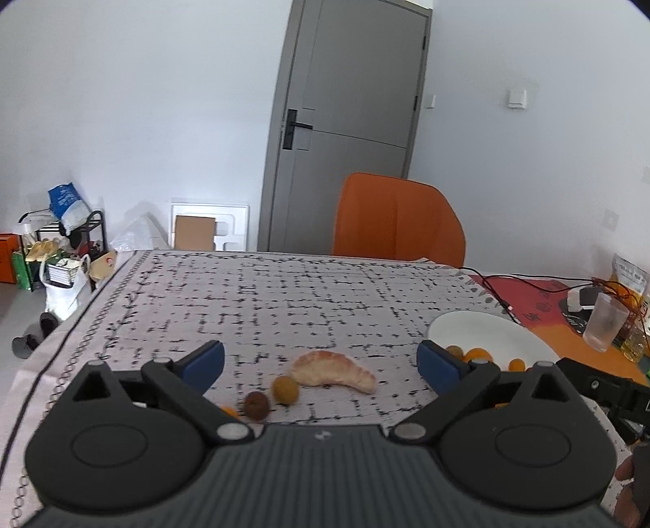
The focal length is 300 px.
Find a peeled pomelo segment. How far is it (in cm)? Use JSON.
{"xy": [332, 371], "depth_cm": 29.0}
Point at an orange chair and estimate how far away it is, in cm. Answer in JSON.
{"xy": [397, 221], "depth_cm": 91.3}
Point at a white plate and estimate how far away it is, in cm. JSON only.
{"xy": [479, 328], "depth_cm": 37.8}
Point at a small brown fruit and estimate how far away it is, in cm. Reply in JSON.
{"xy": [257, 406], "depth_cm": 23.0}
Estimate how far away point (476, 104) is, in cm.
114.3
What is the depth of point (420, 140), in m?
1.654
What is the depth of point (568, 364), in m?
0.150
